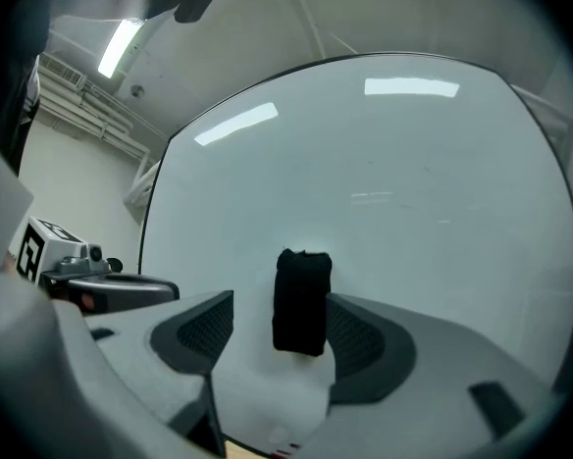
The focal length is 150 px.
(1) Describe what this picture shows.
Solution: A gripper's two jaws are on either side of a black block in front of a large whiteboard, with a ceiling light and pipes in the background.
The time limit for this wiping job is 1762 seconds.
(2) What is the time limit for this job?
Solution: 1762 seconds
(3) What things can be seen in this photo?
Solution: Gripper jaws, black block, whiteboard, ceiling light, pipes
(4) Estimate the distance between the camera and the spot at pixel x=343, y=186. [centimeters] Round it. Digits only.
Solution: 18
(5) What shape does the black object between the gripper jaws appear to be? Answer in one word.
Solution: Rectangular
